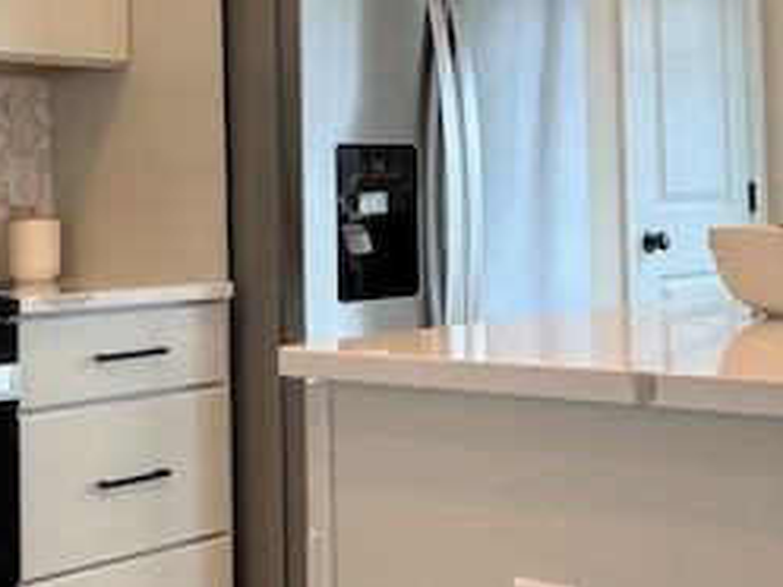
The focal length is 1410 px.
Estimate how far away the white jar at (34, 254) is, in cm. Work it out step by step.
Endpoints: (34, 215), (34, 285)
Physical span ≈ 14.5 cm
Apparent span = 285 - 215 = 70 px
Depth = focal length × physical span / apparent span = 1410 × 14.5 / 70 = 292.1 cm
